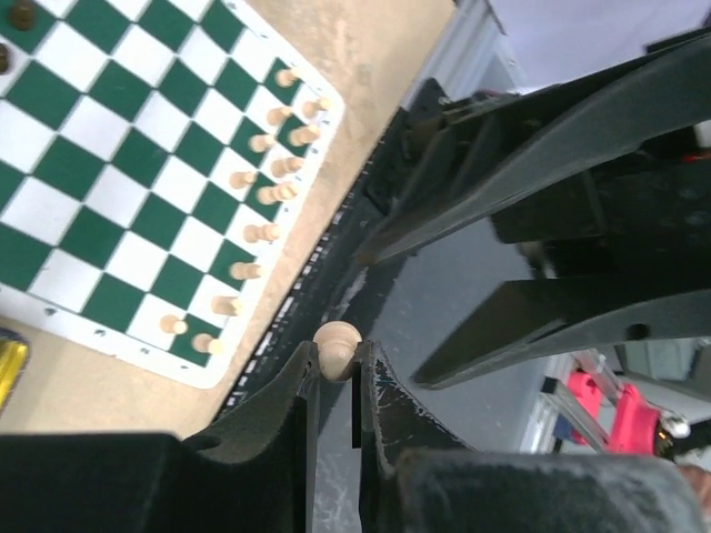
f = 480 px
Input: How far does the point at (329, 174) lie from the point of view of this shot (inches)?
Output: 20.3
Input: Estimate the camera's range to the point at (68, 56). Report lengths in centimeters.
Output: 35.4
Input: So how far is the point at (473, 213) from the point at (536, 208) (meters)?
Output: 0.056
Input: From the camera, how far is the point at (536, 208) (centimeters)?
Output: 19.4
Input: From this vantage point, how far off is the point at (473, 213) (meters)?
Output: 0.152
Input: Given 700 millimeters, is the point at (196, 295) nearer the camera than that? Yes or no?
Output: Yes
